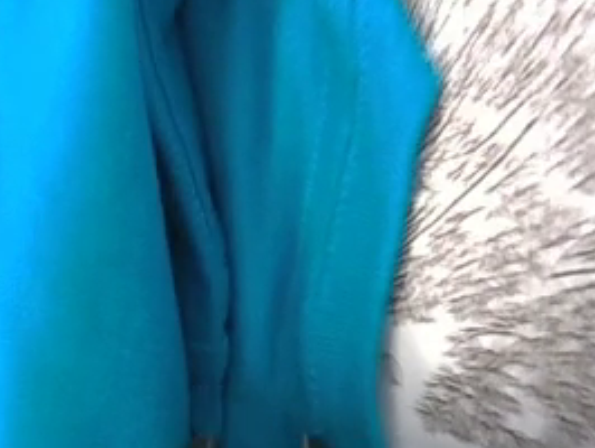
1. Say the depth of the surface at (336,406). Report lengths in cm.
Depth: 14.3 cm.
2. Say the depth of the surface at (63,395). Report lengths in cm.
Depth: 14.1 cm.
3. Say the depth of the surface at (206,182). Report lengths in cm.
Depth: 15.5 cm.
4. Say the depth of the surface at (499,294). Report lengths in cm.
Depth: 12.9 cm.
